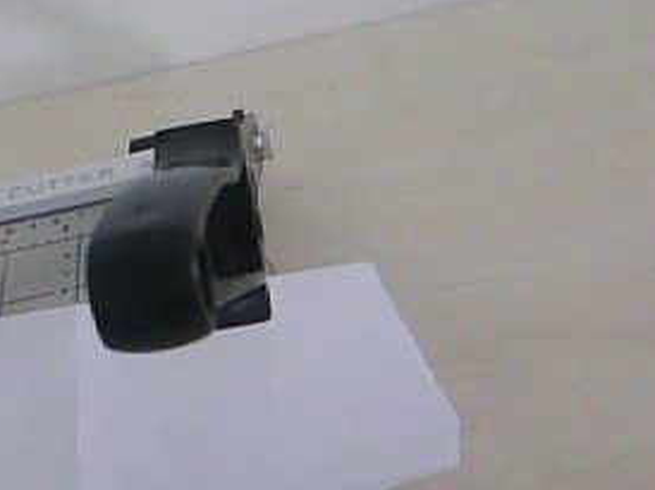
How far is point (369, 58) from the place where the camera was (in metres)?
0.590

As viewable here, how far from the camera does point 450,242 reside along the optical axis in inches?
18.77

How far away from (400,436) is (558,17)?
29.6 cm

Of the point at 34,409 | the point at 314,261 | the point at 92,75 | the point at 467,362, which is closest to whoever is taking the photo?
the point at 34,409

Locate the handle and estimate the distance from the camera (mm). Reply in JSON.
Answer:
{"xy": [175, 252], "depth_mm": 175}

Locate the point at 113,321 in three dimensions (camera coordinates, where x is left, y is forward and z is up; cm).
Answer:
(3.2, 17.4, -1.1)

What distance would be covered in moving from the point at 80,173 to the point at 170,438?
0.152 metres

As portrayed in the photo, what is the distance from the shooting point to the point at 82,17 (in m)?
0.597

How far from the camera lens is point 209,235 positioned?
0.190 meters

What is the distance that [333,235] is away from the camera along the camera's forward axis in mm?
493

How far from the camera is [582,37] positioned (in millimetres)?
568

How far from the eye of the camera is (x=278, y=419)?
1.211ft

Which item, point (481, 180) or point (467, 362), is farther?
point (481, 180)

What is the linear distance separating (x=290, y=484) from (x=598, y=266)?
0.539 ft

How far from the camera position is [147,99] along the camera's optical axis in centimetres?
60.0

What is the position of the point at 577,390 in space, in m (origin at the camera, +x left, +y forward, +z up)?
(-0.085, 0.408, -0.050)

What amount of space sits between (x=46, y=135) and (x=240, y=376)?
0.836ft

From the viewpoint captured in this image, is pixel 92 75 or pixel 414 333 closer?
pixel 414 333
